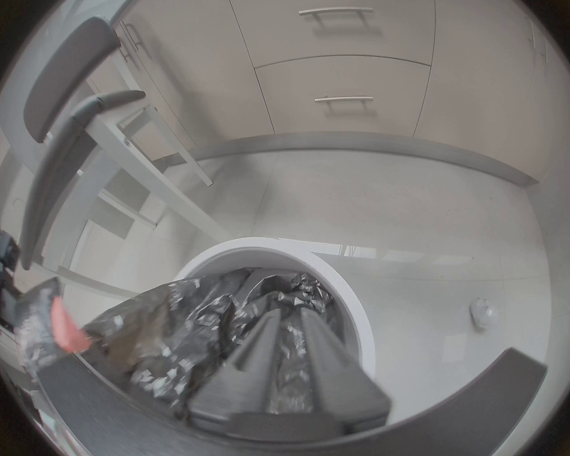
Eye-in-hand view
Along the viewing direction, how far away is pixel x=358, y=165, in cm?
Looks like 50.2 cm.
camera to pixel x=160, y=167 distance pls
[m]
It's roughly 0.798 m from the lens.
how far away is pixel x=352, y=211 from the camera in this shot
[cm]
About 42.8 cm from the camera.
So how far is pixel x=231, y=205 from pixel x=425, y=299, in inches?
Roughly 24.9 in.
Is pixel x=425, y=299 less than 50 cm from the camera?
yes
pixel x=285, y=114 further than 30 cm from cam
yes
